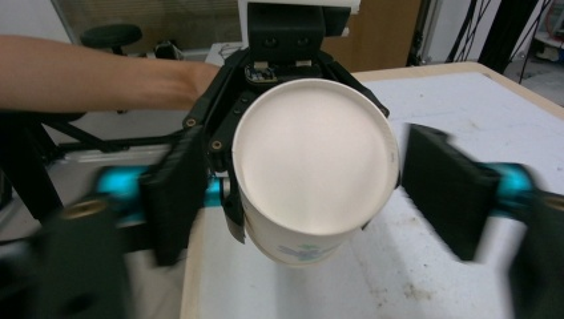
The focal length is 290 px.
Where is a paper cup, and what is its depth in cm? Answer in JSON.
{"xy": [315, 161], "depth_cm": 9.6}
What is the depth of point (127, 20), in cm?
265.8
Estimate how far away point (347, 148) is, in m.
0.10
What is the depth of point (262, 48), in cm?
16.2
